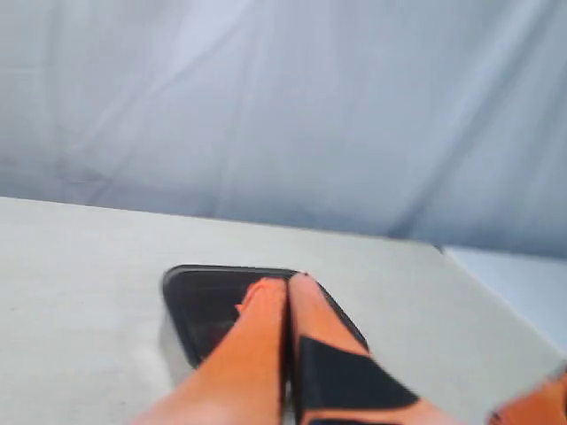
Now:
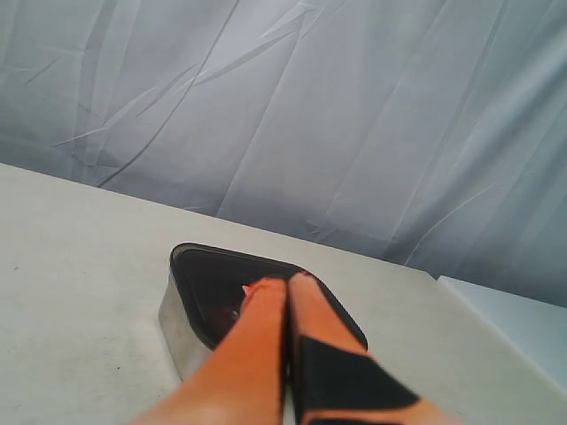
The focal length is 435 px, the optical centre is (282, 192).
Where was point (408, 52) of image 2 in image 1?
[390, 26]
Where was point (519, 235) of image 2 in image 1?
[522, 194]
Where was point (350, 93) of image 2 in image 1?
[334, 76]
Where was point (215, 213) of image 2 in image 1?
[213, 214]
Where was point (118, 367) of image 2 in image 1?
[123, 403]
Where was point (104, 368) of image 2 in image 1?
[108, 406]
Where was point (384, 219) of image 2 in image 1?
[383, 197]
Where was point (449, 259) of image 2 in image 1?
[453, 228]
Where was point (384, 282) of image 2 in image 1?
[388, 262]
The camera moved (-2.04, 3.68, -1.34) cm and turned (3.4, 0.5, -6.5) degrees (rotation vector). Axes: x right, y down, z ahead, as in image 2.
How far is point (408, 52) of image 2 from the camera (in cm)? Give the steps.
Same point in image 1: (390, 26)
Lens distortion: small
With the camera's turn undone = (390, 26) rotated by (-3.4, -0.5, 6.5) degrees = (400, 68)
Disparity in y = 68 - 52 = 16 px
Pixels from centre = 68 - 192 = -124 px
Depth = (focal length × move down - pixels from centre × move ahead) / disparity = (435 × 3.68 - (-124) × (-1.34)) / 16 = (1600.8 - 166.16) / 16 = 1434.64 / 16 = 89.7 cm
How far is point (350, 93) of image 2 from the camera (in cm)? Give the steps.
Same point in image 1: (334, 76)
Lens distortion: small
With the camera's turn undone = (334, 76) rotated by (-3.4, -0.5, 6.5) degrees = (341, 110)
Disparity in y = 110 - 93 = 17 px
Pixels from centre = 110 - 192 = -82 px
Depth = (focal length × move down - pixels from centre × move ahead) / disparity = (435 × 3.68 - (-82) × (-1.34)) / 17 = (1600.8 - 109.88) / 17 = 1490.92 / 17 = 87.7 cm
